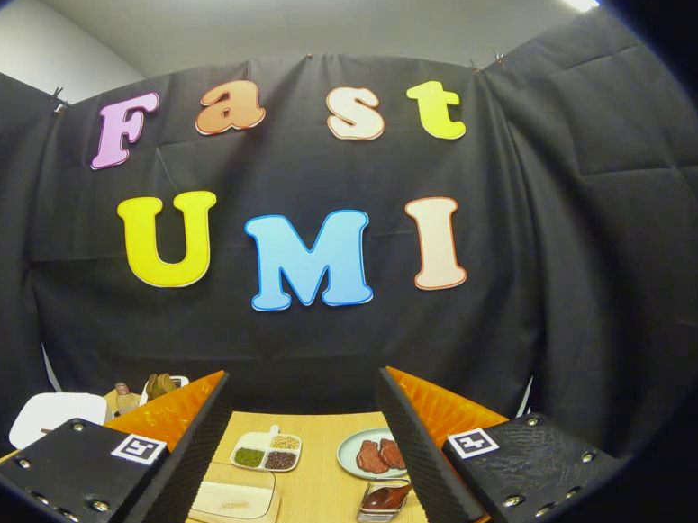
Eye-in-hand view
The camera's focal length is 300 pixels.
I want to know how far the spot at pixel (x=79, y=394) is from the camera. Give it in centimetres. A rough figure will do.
37
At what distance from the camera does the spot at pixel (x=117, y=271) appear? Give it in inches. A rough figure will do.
27
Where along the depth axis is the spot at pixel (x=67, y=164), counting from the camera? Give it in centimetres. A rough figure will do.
61
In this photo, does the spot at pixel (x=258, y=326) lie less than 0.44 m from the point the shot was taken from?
no
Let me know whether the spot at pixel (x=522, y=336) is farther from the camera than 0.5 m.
yes
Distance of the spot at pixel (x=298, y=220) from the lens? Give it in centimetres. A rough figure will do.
78
